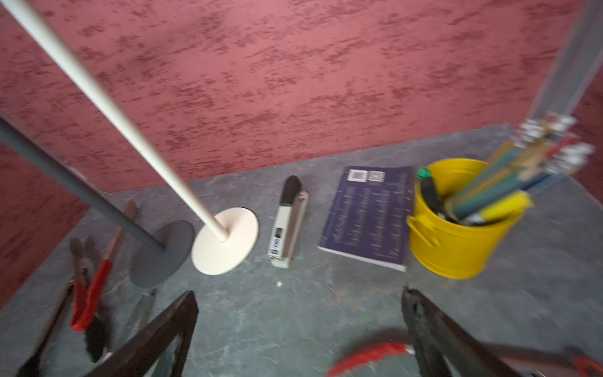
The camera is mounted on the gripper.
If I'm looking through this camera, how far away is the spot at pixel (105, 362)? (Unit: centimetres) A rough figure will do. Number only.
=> 6
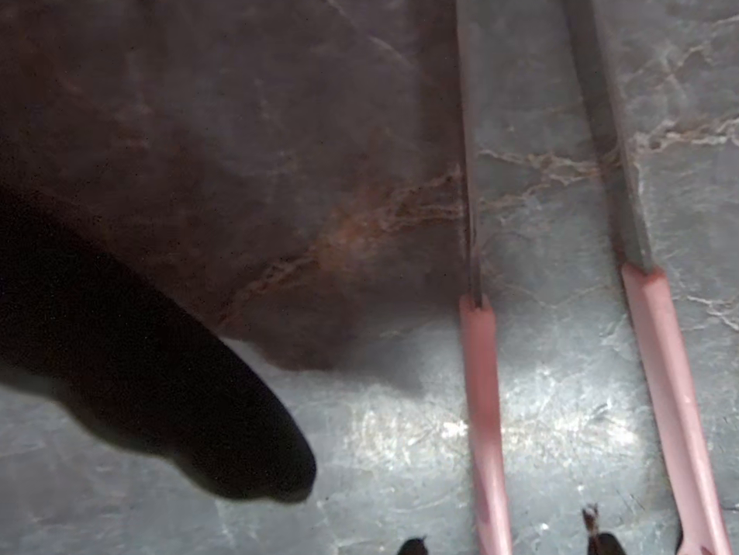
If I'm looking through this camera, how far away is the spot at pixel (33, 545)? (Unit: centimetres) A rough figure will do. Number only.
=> 14
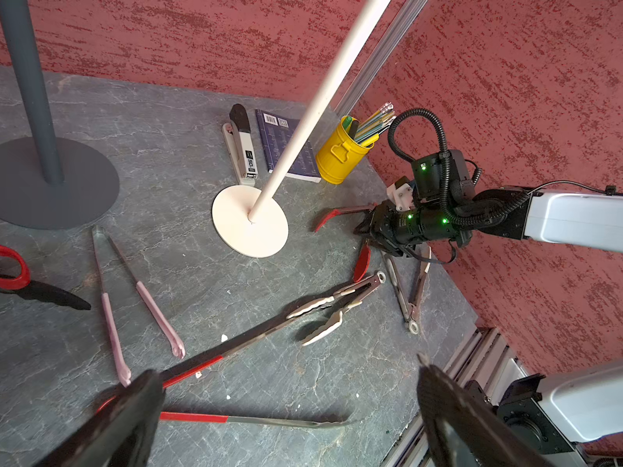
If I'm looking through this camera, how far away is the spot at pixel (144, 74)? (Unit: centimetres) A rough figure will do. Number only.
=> 48
